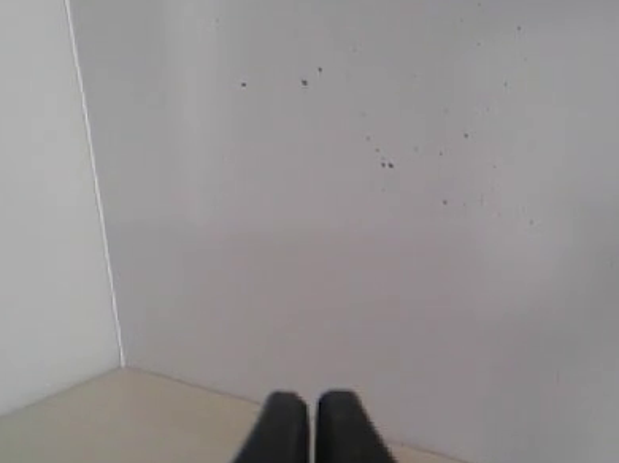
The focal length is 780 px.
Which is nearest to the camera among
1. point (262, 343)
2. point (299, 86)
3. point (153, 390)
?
point (299, 86)

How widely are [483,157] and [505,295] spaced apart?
0.135 metres

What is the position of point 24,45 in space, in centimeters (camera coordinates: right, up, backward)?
(-37.4, 24.5, -104.1)

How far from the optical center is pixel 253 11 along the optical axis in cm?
87.9

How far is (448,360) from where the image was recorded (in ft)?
2.666

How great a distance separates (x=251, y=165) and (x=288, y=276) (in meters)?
0.140

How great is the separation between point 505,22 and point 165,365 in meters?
0.702

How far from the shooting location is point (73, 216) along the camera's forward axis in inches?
44.07

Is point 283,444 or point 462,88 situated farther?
point 462,88

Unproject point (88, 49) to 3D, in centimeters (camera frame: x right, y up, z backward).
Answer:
(-30.5, 25.0, -108.9)

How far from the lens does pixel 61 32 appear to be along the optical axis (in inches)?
42.66

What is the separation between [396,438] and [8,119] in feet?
2.088

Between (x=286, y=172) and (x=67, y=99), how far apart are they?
38.4 centimetres

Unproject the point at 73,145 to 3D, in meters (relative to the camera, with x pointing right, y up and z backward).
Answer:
(-0.331, 0.122, -1.110)

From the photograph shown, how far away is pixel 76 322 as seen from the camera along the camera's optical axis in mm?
1140

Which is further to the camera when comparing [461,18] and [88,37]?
[88,37]

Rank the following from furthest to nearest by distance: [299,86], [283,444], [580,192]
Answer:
[299,86] → [580,192] → [283,444]

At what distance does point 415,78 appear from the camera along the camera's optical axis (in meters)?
0.765

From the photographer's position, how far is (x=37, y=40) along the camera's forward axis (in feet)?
3.464

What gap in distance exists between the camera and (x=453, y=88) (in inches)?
29.09

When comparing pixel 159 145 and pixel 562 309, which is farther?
pixel 159 145

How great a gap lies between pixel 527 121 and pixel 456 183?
96 millimetres

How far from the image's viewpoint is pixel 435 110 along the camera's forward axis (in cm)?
75.7
